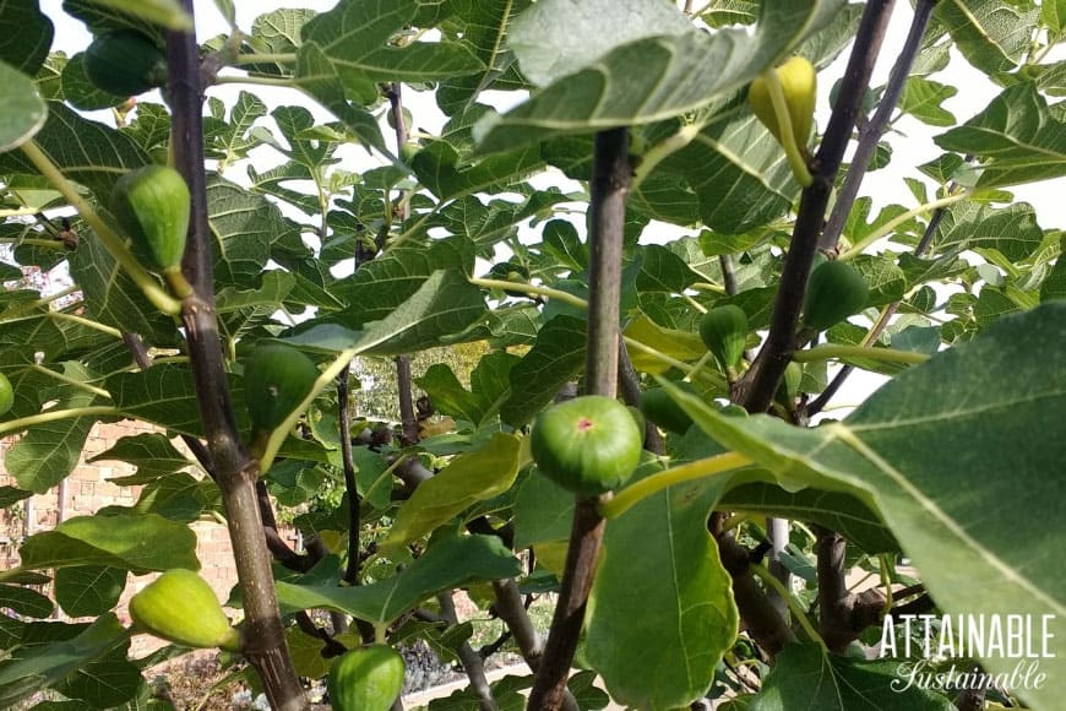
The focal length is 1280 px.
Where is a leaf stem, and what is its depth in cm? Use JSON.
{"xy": [102, 231], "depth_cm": 54.0}
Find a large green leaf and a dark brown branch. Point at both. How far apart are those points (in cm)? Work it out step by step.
Large green leaf: at (409, 580), depth ≈ 63.7 cm
Dark brown branch: at (877, 325), depth ≈ 94.7 cm
Difference in the image plane ≈ 34.4 cm
Depth difference = 94.7 − 63.7 = 31.0 cm
Straight-line distance = √(difference in the image plane² + depth difference²) = √(34.4² + 31.0²) = 46.3 cm
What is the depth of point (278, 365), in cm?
57.6
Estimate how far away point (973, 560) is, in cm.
40.0
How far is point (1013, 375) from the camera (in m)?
0.436
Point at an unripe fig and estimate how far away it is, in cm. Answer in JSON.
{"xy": [184, 612], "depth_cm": 55.2}
